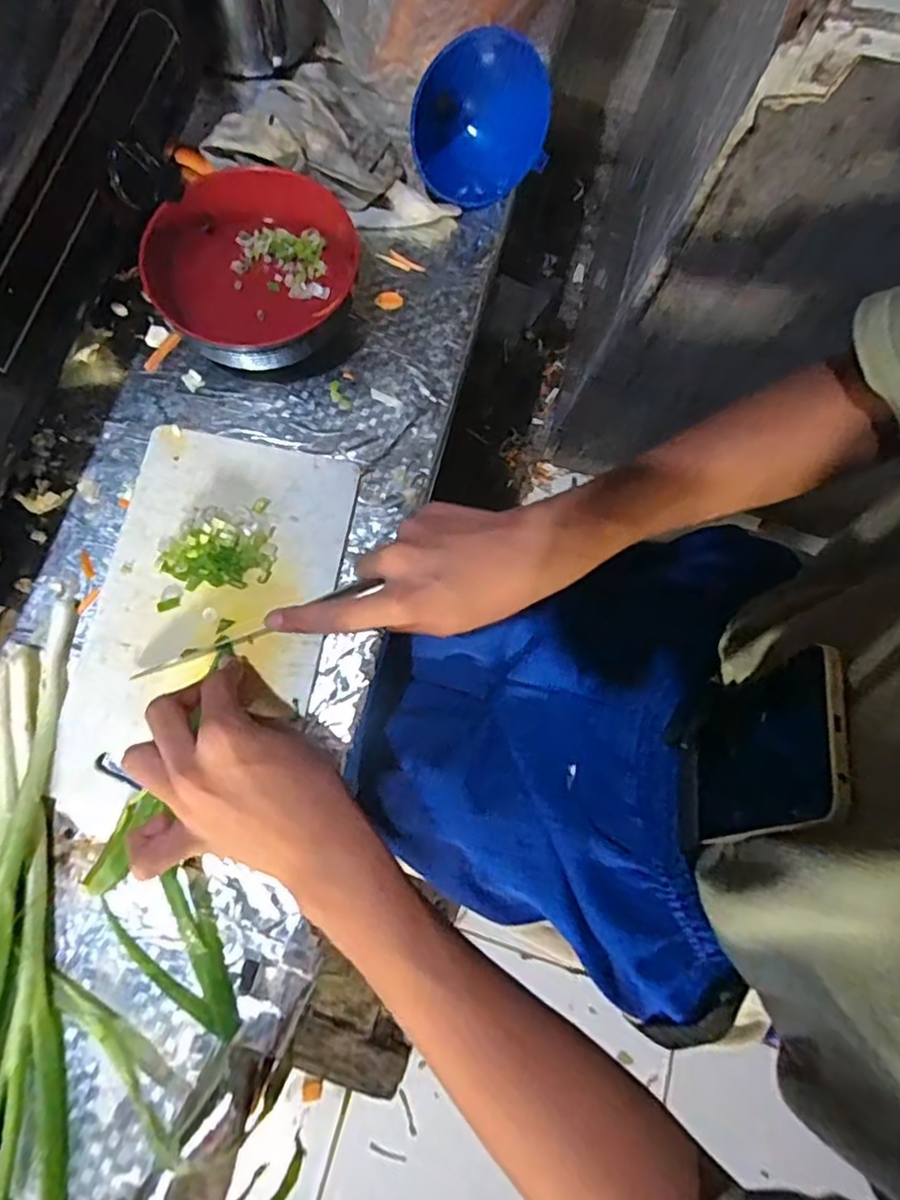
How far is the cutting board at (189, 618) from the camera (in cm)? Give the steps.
Edge pixels: (200, 431), (102, 841)
Actual span ≈ 27.0 cm
Apparent span = √((200 − 102)² + (841 − 431)²) = 422 px
Focal length ≈ 640 px
Distance = focal length × actual span ÷ apparent span = 640 × 27.0 ÷ 422 = 40.9 cm
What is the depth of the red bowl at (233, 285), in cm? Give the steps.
Edge pixels: (137, 265), (359, 265)
Actual span ≈ 15.8 cm
Apparent span = 359 − 137 = 222 px
Distance = focal length × actual span ÷ apparent span = 640 × 15.8 ÷ 222 = 45.5 cm
